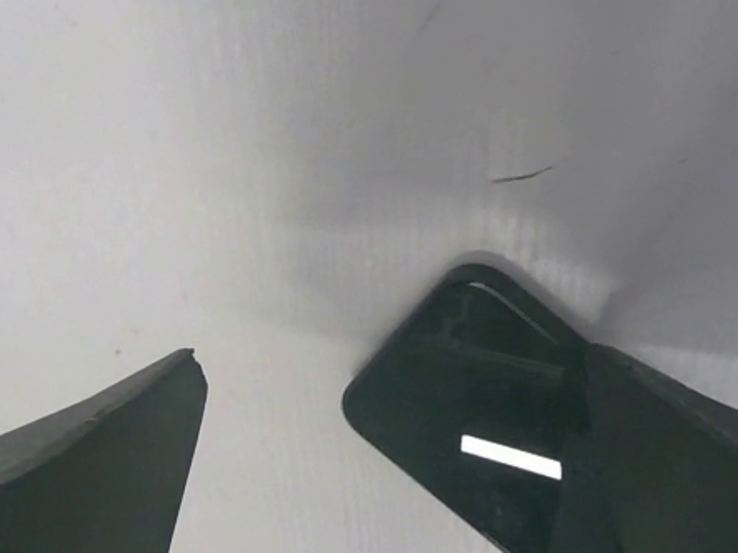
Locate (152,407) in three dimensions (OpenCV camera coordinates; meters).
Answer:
(-0.040, 0.024, 0.120)

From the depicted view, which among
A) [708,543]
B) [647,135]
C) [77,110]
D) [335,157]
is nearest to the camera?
[708,543]

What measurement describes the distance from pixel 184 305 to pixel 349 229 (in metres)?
0.07

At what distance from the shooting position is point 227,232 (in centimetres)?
18.7

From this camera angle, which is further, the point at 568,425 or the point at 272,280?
the point at 272,280

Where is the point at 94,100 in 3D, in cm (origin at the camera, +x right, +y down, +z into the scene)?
(-7.6, -4.9, 18.3)

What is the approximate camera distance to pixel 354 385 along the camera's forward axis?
0.19 m

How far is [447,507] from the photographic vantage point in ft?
0.67

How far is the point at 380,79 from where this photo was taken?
0.15 metres

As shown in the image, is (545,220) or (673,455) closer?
(673,455)

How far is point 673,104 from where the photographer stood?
124 mm

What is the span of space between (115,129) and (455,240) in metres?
0.10

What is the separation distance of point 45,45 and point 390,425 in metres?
0.14

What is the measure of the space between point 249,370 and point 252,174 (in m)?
0.07

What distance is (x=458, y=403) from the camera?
0.18 meters

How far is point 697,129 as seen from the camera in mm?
124

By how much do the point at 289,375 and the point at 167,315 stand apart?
0.149 feet

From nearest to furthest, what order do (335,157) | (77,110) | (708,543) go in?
1. (708,543)
2. (335,157)
3. (77,110)

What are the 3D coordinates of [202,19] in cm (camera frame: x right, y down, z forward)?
(-4.0, -6.2, 15.8)

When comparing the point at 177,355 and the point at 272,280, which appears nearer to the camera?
the point at 177,355

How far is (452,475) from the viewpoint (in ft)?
0.62

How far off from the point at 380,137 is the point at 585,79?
48 mm

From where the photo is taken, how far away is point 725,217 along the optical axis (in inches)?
5.11
